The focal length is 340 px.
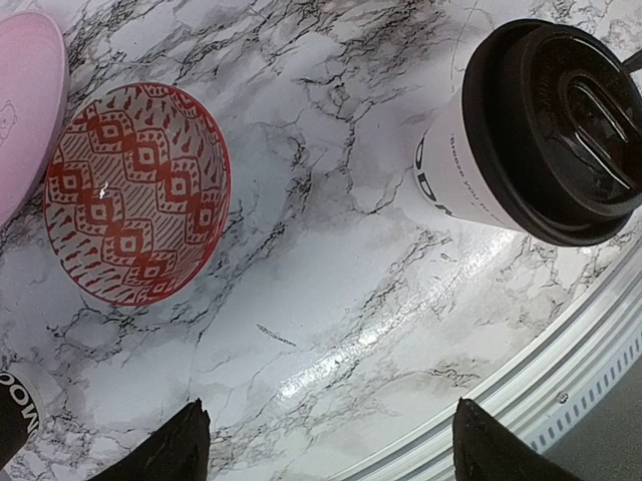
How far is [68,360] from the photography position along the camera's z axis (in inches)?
8.21

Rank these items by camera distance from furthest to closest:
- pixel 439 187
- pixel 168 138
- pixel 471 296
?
pixel 471 296
pixel 168 138
pixel 439 187

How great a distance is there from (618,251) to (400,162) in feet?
0.712

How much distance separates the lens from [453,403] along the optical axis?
0.731 ft

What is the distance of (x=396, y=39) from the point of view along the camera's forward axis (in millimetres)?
203

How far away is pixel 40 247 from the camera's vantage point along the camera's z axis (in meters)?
0.201

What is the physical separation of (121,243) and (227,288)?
7.5cm

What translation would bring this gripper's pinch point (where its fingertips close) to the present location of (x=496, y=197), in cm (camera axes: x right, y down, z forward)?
(5.7, -7.0, 1.4)

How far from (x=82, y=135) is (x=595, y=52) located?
251mm

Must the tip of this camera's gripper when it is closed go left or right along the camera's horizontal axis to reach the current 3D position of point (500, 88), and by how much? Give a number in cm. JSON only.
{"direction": "right", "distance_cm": 5.6}

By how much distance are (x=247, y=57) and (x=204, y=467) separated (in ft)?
0.748

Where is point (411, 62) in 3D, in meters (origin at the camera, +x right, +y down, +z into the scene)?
(0.058, -0.127, 0.205)

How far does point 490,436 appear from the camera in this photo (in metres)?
0.068

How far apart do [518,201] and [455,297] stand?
0.425 feet

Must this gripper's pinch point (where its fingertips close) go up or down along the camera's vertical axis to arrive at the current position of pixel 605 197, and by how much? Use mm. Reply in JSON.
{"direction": "up", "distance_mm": 70}

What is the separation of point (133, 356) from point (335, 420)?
0.153 meters

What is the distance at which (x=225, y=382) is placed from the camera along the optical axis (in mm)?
214

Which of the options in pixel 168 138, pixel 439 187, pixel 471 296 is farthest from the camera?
pixel 471 296

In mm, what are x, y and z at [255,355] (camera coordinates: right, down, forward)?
(-48, 71, 214)

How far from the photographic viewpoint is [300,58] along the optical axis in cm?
20.2

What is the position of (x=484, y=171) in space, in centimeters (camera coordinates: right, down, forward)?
(5.3, -2.5, 10.4)

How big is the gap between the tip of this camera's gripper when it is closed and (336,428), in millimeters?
149

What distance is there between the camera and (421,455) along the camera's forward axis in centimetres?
22.6

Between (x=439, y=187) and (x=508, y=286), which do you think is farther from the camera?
(x=508, y=286)

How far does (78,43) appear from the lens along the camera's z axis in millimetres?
191

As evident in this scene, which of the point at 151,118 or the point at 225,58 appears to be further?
the point at 225,58

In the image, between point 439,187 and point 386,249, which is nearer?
point 439,187
